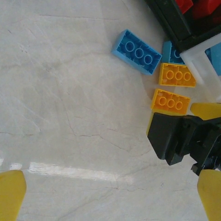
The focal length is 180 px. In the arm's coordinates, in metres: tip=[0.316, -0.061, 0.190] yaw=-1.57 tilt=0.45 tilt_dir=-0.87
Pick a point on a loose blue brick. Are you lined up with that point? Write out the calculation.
Loose blue brick: pixel (136, 51)
Spot straight below the gripper: (68, 117)
Offset right in the picture ≈ 0.094 m
Offset up in the picture ≈ 0.089 m
Picture right, in the arm's axes = (cos(yaw), sin(yaw)) = (cos(-1.57), sin(-1.57)) = (0.001, -1.000)
Picture up, in the arm's axes = (-sin(yaw), cos(yaw)) = (1.000, 0.001)
Move = offset right × picture right + offset up × picture up = 0.094 × (0.001, -1.000) + 0.089 × (1.000, 0.001) = (0.089, -0.094) m
Goal = tip + move = (0.316, -0.061) + (0.089, -0.094) = (0.405, -0.155) m
Distance to move = √(0.089² + (-0.094)²) = 0.129 m
Lined up (within 0.02 m)? 0.129 ≥ 0.02, so no
